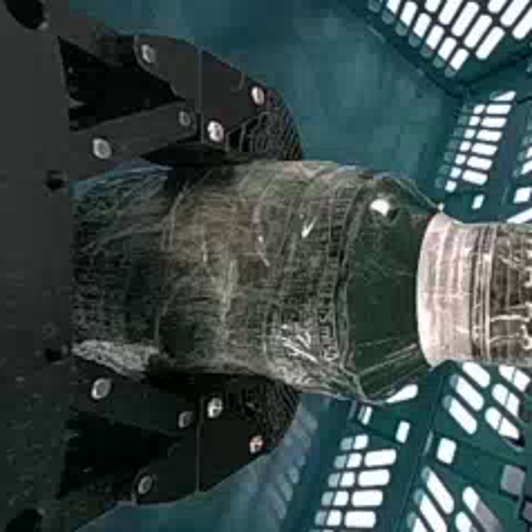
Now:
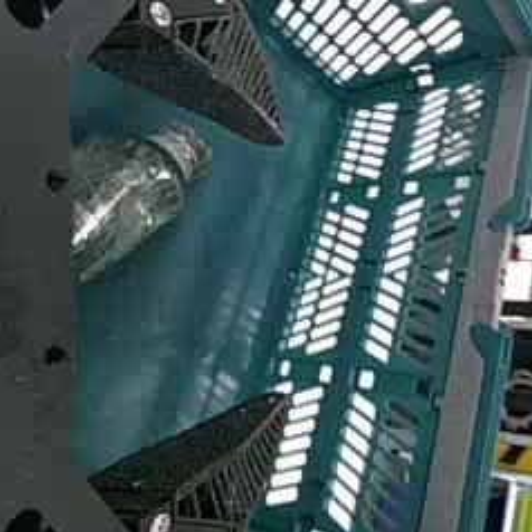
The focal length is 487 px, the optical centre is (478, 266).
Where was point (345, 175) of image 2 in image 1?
[451, 182]
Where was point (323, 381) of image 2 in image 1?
[399, 440]
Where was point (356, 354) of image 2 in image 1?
[436, 413]
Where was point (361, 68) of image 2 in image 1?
[472, 51]
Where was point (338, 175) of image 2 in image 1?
[446, 183]
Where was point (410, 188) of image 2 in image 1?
[521, 195]
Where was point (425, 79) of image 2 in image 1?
out of view
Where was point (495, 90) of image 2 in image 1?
out of view
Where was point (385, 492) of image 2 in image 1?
out of view
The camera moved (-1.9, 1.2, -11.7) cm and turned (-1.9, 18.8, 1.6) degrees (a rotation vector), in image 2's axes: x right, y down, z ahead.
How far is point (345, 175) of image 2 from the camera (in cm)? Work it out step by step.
Same point in image 1: (451, 182)
Lens distortion: small
With the camera's turn undone = (451, 182) rotated by (1.9, -18.8, -1.6) degrees = (278, 161)
Parallax in x = 278 - 345 = -67 px
Pixels from centre = 278 - 478 = -200 px
Depth = (focal length × move right - pixels from centre × move ahead) / parallax = (487 × (-1.9) - (-200) × (-11.7)) / (-67) = (-925.3 - 2340) / (-67) = -3265.3 / (-67) = 48.7 cm
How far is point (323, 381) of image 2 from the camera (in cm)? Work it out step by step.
Same point in image 1: (399, 440)
Lens distortion: small
With the camera's turn undone = (399, 440) rotated by (1.9, -18.8, -1.6) degrees = (227, 445)
Parallax in x = 227 - 323 = -96 px
Pixels from centre = 227 - 478 = -251 px
Depth = (focal length × move right - pixels from centre × move ahead) / parallax = (487 × (-1.9) - (-251) × (-11.7)) / (-96) = (-925.3 - 2936.7) / (-96) = -3862 / (-96) = 40.2 cm
